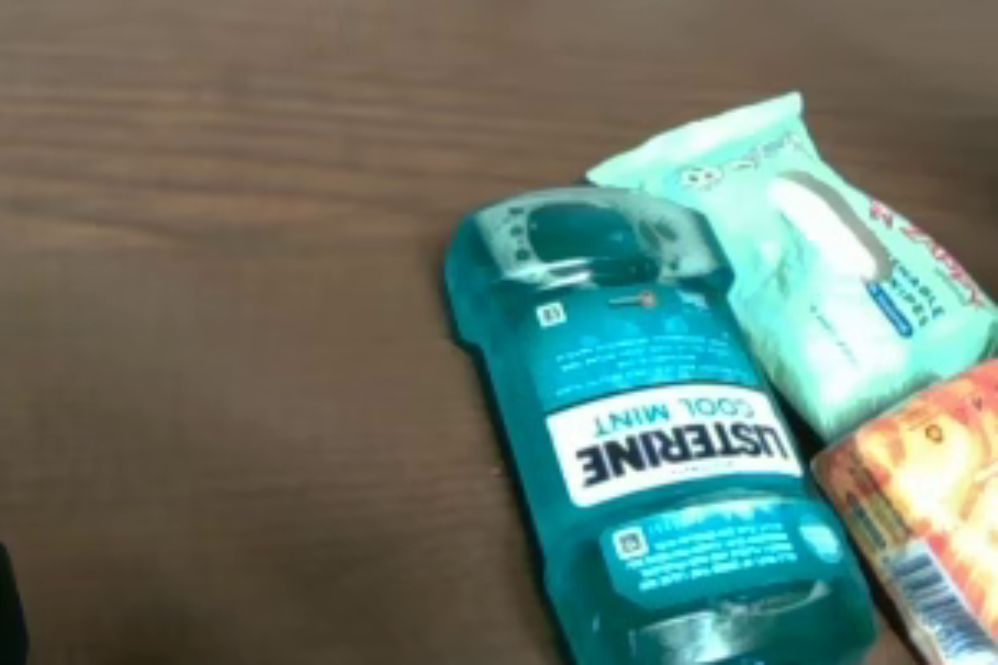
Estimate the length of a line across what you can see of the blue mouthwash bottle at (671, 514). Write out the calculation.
Physical span ≈ 6.0 cm
Edge pixels: (545, 565), (799, 464)
Span in the image = √((799 - 545)² + (565 - 464)²) = 273 px
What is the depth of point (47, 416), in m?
0.249
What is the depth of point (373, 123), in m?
0.350
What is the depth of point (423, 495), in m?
0.255
